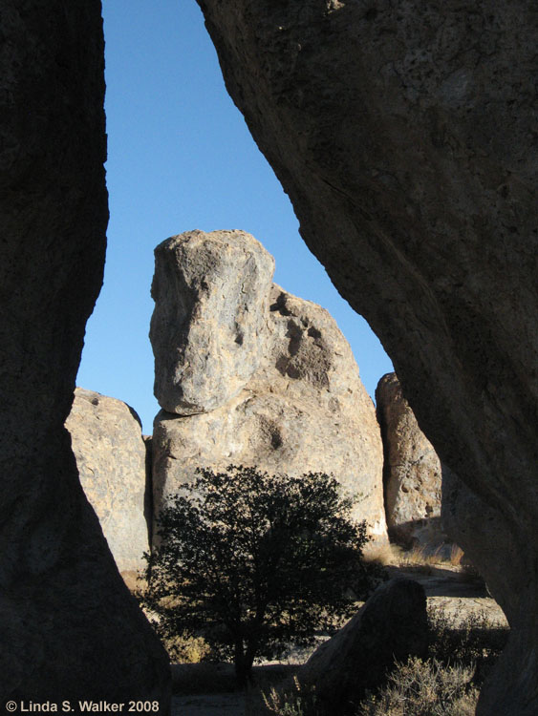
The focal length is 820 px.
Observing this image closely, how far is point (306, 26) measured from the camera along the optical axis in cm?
411

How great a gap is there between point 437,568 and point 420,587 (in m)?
8.73

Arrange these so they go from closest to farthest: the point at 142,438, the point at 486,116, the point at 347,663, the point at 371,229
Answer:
the point at 486,116 < the point at 371,229 < the point at 347,663 < the point at 142,438

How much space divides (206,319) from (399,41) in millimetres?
12615

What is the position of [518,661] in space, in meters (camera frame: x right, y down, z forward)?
(1.52, 1.85, 5.00)

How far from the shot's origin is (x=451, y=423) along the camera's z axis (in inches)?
224

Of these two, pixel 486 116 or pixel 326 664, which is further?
pixel 326 664

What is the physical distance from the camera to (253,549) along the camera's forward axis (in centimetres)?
894

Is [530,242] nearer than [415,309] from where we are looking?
Yes

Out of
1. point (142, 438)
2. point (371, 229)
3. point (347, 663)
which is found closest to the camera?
point (371, 229)

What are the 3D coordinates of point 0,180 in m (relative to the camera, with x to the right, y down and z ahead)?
(-1.61, -1.06, 4.91)

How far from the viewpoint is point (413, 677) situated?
20.7 feet

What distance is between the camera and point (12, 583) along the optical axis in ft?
16.9

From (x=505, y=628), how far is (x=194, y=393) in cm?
802

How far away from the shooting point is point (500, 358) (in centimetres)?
435

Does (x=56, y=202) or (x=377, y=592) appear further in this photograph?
(x=377, y=592)

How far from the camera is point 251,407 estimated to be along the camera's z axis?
55.5 feet

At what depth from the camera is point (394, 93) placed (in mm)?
3943

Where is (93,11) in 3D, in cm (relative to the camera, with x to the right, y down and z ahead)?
(-128, -252, 598)

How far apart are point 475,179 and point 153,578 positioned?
6699 mm

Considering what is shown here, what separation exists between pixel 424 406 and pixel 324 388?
39.8 ft

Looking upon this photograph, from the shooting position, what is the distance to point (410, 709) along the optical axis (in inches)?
241

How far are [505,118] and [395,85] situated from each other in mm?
551
